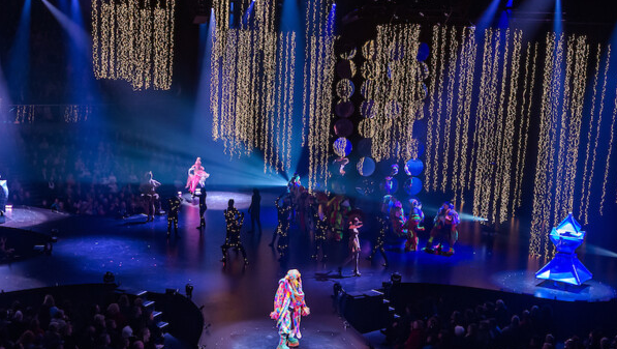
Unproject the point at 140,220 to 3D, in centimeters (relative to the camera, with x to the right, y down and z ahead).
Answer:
(-457, 123, 1861)

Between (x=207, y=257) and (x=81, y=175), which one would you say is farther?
(x=81, y=175)

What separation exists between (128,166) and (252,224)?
375 inches

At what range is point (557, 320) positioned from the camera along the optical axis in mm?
12462

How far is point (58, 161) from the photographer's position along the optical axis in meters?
23.4

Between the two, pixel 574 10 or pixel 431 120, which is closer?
pixel 574 10

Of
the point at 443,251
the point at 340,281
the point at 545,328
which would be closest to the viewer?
the point at 545,328

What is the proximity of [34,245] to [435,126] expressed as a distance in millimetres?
12089

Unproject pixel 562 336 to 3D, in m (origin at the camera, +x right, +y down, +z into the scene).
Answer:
(4.48, 2.85, 12.40)

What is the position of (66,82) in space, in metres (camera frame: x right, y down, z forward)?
(-9.15, -3.48, 25.96)

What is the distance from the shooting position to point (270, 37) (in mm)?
24253

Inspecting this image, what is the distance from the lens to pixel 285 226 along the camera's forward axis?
51.5 ft

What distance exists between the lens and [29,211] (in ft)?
61.9

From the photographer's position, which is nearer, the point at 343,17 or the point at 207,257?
the point at 207,257

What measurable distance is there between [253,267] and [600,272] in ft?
24.2

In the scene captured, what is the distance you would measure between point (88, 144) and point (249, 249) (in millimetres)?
12218

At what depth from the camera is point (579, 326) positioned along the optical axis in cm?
1248

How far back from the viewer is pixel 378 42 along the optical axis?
20.1 m

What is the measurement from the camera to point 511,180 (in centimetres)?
2006

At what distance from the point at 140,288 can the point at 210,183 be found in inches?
517

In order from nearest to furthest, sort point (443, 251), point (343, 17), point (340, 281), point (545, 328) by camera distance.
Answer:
point (545, 328) < point (340, 281) < point (443, 251) < point (343, 17)

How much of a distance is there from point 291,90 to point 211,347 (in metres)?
15.6

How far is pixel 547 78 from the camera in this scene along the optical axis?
18.7m
